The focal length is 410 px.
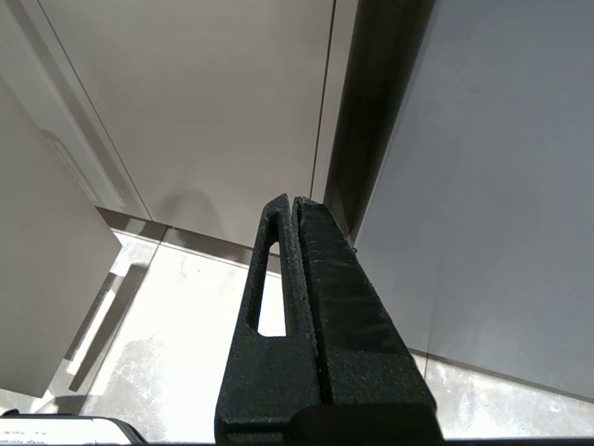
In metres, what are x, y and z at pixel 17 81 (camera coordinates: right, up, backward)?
(-0.382, 0.194, -0.526)

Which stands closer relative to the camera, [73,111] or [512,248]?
[512,248]

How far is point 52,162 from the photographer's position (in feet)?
1.735

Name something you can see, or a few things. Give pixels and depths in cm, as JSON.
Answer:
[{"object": "floor", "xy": [173, 325], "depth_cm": 79.5}]

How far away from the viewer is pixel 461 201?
1.254 ft

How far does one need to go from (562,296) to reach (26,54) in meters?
0.688

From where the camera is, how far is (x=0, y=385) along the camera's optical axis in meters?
0.526

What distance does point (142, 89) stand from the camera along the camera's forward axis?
48.2cm

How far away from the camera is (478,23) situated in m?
0.249

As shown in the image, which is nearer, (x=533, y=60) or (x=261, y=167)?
(x=533, y=60)

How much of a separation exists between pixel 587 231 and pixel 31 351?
0.698 meters

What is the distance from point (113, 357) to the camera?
771 mm

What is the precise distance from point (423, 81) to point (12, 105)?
1.450 feet

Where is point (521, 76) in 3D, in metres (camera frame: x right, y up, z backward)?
(0.140, 0.093, -0.269)

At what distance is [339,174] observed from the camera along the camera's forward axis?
55.5 centimetres

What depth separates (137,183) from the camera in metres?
0.685

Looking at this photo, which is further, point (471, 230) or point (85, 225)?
point (85, 225)

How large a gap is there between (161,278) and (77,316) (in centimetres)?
19.4
